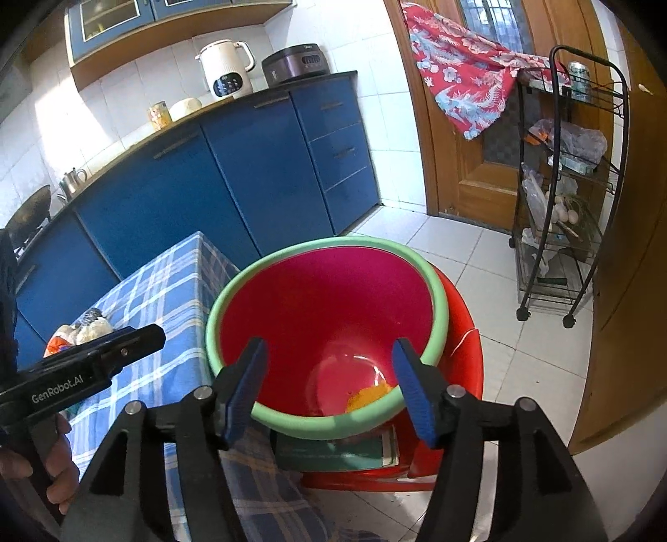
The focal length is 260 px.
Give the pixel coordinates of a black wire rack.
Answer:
(554, 154)

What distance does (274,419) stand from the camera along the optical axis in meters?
0.174

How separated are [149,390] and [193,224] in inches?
25.69

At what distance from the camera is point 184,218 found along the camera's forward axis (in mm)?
695

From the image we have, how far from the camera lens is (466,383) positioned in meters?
0.196

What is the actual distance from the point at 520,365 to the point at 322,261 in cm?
68.1

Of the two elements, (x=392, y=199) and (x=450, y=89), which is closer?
(x=450, y=89)

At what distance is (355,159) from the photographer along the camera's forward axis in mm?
1164

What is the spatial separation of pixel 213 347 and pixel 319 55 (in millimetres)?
1321

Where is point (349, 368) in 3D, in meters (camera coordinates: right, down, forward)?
(0.032, 0.170, 0.446)

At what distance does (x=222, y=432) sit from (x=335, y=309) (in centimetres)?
34.7

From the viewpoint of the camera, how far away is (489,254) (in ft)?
3.068

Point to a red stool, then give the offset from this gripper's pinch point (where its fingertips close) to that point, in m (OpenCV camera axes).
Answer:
[463,334], offset (0.133, 0.023, 0.103)

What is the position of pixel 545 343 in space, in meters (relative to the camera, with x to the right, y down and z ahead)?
(0.684, 0.216, 0.587)

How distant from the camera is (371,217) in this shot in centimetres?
136.9

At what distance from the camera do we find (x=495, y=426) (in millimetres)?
59

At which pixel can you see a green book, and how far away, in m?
(334, 452), 0.350 m

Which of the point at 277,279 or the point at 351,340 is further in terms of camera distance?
the point at 351,340

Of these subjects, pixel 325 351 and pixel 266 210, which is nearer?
pixel 325 351

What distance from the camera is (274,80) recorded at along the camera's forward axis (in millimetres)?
957
